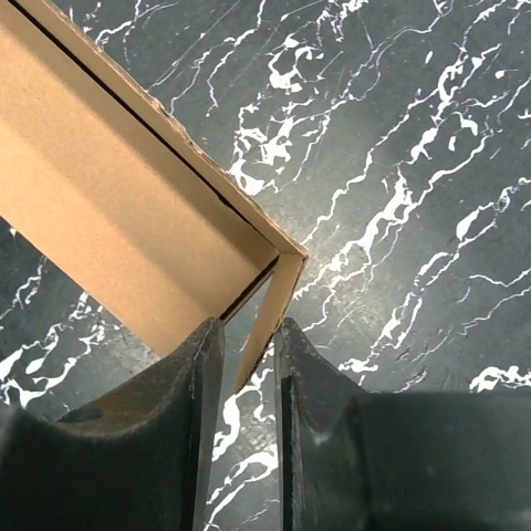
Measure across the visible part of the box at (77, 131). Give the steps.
True size ~ 6.9 cm
Endpoints: (3, 216), (127, 75)
Apparent size = sqrt((127 - 3)**2 + (216 - 75)**2) = 188 px
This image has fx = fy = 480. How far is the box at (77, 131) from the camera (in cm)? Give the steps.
Depth = focal length * true size / apparent size = 480 * 6.9 / 188 = 17.6 cm
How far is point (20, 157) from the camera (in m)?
0.174
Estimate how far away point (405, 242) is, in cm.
37.4
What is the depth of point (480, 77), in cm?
37.5
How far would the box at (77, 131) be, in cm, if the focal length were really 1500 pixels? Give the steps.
Depth = focal length * true size / apparent size = 1500 * 6.9 / 188 = 55.1 cm
